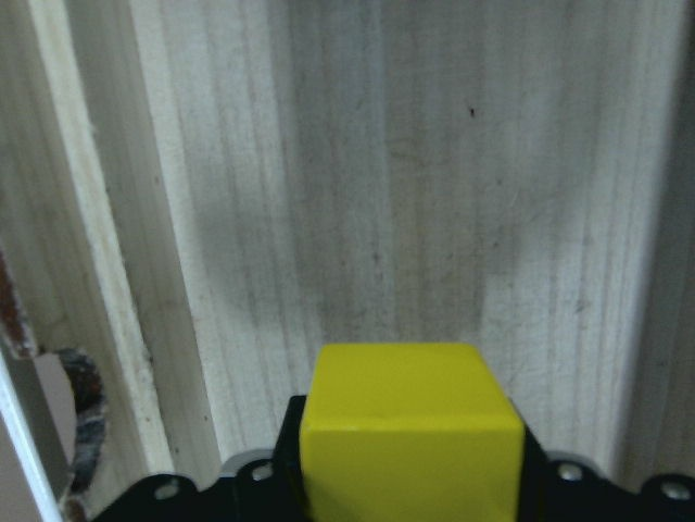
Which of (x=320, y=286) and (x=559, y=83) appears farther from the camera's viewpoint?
(x=320, y=286)

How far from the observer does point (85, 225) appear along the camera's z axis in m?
0.147

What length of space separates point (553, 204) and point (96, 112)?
0.151m

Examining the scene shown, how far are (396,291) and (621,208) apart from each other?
0.282 feet

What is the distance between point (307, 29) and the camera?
6.31 inches

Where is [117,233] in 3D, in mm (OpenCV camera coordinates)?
(-72, -8, 154)

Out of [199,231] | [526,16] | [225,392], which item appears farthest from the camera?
[225,392]

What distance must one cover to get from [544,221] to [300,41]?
104 millimetres

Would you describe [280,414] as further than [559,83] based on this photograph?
Yes

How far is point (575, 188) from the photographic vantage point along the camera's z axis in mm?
179

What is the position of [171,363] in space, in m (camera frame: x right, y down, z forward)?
(-0.066, 0.037, 0.180)

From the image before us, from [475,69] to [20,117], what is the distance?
5.16 inches

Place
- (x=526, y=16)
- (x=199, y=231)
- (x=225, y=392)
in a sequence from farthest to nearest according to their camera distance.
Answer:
(x=225, y=392) → (x=199, y=231) → (x=526, y=16)

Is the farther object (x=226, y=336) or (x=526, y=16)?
(x=226, y=336)

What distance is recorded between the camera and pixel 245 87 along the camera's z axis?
0.166m

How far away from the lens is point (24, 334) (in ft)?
0.397

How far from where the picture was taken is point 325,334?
0.645 ft

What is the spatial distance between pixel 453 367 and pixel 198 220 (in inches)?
4.03

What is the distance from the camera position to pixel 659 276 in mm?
191

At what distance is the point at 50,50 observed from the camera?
13.5 centimetres

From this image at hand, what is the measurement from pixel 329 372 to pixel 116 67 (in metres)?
0.110

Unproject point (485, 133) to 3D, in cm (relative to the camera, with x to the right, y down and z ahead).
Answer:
(4.4, -4.3, 17.2)

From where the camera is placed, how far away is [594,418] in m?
0.213
